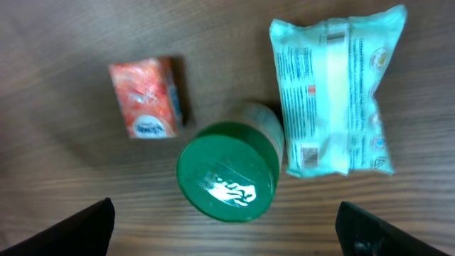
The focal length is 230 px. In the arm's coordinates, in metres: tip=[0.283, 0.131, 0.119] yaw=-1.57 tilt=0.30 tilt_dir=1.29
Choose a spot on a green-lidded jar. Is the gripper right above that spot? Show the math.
Green-lidded jar: pixel (229, 160)
Spot straight below the gripper: (247, 161)
Error right in the image ≈ -0.010 m
Error up in the image ≈ 0.000 m
Image right, in the arm's axes = (cos(yaw), sin(yaw)) = (cos(-1.57), sin(-1.57)) = (0.001, -1.000)
Image up, in the arm's axes = (-sin(yaw), cos(yaw)) = (1.000, 0.001)
Move = error right * image right + error up * image up = -0.010 * (0.001, -1.000) + 0.000 * (1.000, 0.001) = (0.000, 0.010) m
Goal = tip + move = (0.283, 0.131) + (0.000, 0.010) = (0.283, 0.141) m
Length of the move = sqrt(0.000^2 + 0.010^2) = 0.010 m
Lined up (within 0.02 m)? 0.010 < 0.02, so yes
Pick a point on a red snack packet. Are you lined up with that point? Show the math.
Red snack packet: pixel (144, 86)
Spot straight below the gripper: (247, 161)
Error right in the image ≈ -0.106 m
Error up in the image ≈ 0.030 m
Image right, in the arm's axes = (cos(yaw), sin(yaw)) = (cos(-1.57), sin(-1.57)) = (0.001, -1.000)
Image up, in the arm's axes = (-sin(yaw), cos(yaw)) = (1.000, 0.001)
Move = error right * image right + error up * image up = -0.106 * (0.001, -1.000) + 0.030 * (1.000, 0.001) = (0.030, 0.106) m
Goal = tip + move = (0.283, 0.131) + (0.030, 0.106) = (0.313, 0.237) m
Length of the move = sqrt(0.030^2 + 0.106^2) = 0.110 m
Lined up (within 0.02 m)? 0.110 >= 0.02, so no
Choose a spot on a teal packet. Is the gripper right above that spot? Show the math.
Teal packet: pixel (332, 54)
Spot straight below the gripper: (247, 161)
Error right in the image ≈ 0.043 m
Error up in the image ≈ 0.060 m
Image right, in the arm's axes = (cos(yaw), sin(yaw)) = (cos(-1.57), sin(-1.57)) = (0.001, -1.000)
Image up, in the arm's axes = (-sin(yaw), cos(yaw)) = (1.000, 0.001)
Move = error right * image right + error up * image up = 0.043 * (0.001, -1.000) + 0.060 * (1.000, 0.001) = (0.060, -0.043) m
Goal = tip + move = (0.283, 0.131) + (0.060, -0.043) = (0.343, 0.088) m
Length of the move = sqrt(0.060^2 + (-0.043)^2) = 0.074 m
Lined up (within 0.02 m)? 0.074 >= 0.02, so no
